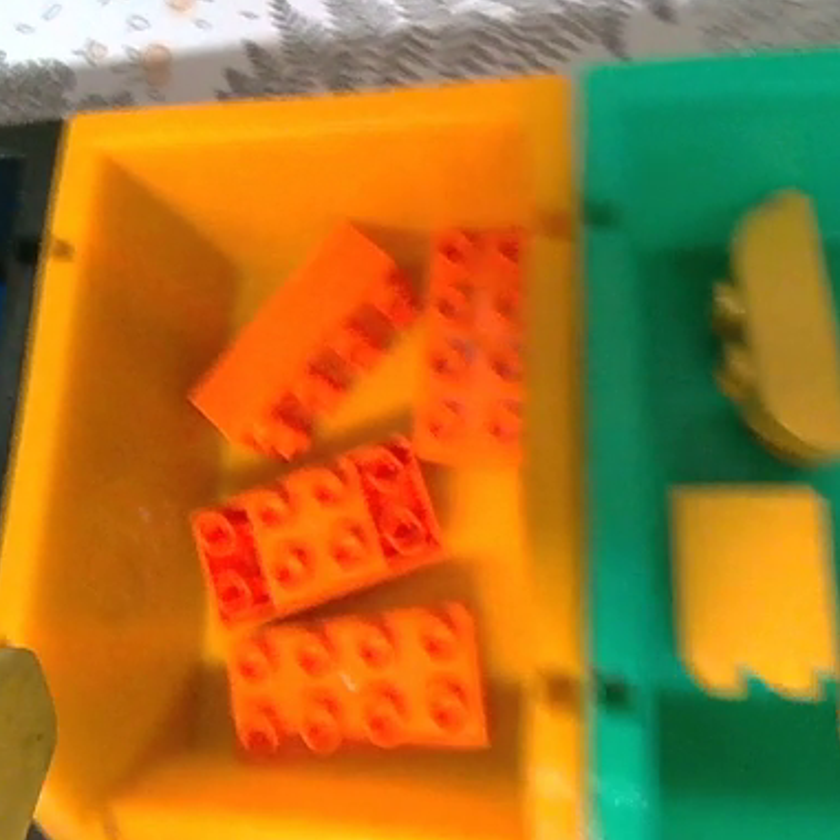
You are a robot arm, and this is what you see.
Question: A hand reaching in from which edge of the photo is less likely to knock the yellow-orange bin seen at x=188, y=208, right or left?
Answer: right

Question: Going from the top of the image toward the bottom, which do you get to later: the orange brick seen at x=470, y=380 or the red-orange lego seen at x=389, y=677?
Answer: the red-orange lego

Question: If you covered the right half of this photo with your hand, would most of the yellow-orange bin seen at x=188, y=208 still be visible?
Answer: yes

